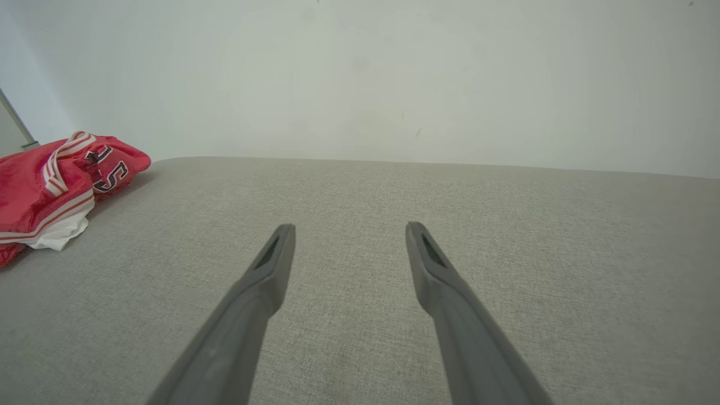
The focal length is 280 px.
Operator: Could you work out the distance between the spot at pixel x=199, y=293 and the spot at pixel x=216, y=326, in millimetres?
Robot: 202 mm
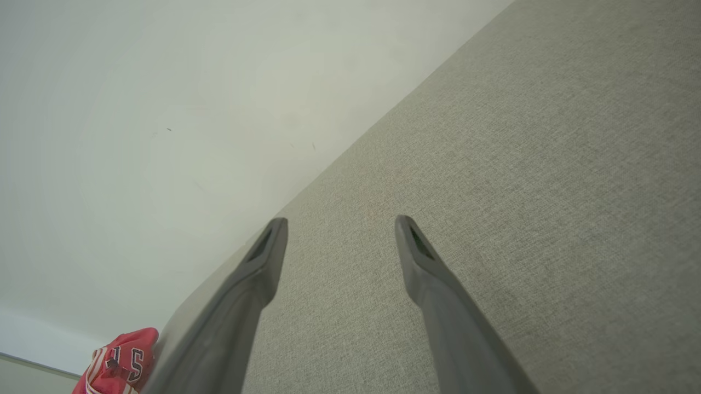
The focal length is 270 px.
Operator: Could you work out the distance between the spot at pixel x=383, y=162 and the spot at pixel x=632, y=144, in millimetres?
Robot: 210 mm
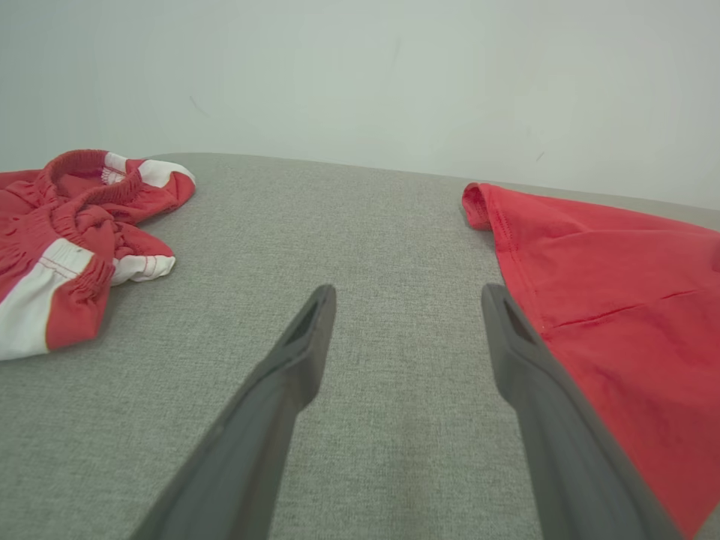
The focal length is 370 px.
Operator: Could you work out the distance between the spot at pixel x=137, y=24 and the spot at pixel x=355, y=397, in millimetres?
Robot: 681 mm
